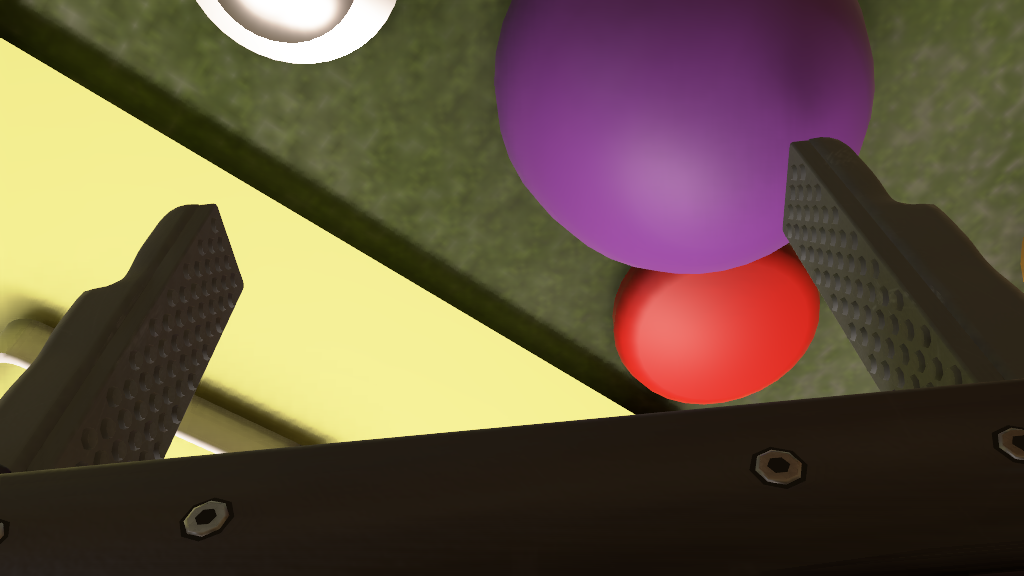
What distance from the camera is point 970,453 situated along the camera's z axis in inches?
2.74

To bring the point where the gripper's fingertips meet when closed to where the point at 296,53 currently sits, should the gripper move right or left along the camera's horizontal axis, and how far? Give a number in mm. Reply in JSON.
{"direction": "left", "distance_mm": 56}

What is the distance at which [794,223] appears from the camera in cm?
15.7

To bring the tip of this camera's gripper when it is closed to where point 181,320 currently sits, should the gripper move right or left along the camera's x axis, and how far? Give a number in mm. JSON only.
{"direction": "left", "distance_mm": 54}

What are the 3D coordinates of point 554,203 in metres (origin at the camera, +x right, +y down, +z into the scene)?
(0.011, -0.022, 0.209)

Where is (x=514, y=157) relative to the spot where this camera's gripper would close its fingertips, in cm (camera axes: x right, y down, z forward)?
(0.2, -2.1, 5.9)

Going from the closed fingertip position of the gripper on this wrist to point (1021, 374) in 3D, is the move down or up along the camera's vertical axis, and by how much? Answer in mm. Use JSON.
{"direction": "down", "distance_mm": 24}

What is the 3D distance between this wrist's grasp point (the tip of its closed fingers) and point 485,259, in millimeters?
103

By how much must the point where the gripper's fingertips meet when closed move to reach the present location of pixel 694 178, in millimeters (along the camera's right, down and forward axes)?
(43, -10, 20)

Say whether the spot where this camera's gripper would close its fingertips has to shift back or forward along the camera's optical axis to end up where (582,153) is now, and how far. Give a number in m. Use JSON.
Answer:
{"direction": "forward", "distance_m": 0.026}

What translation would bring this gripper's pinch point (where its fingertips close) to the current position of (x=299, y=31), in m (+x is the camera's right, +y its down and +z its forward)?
(-0.051, -0.049, 0.037)

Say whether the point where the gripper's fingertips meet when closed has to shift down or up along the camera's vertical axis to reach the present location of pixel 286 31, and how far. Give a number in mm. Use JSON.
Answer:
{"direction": "up", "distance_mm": 49}

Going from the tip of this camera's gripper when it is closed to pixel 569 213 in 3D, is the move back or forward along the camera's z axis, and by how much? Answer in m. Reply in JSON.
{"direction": "forward", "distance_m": 0.043}

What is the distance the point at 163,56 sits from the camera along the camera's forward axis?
223 millimetres

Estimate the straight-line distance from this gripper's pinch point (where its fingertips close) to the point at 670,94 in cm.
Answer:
4.6

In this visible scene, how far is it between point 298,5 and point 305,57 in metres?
0.025

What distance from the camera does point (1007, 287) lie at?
109mm

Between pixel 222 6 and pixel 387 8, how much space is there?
4.1 cm

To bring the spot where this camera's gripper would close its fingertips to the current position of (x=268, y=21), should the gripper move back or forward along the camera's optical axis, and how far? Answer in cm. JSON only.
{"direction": "forward", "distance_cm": 3.4}
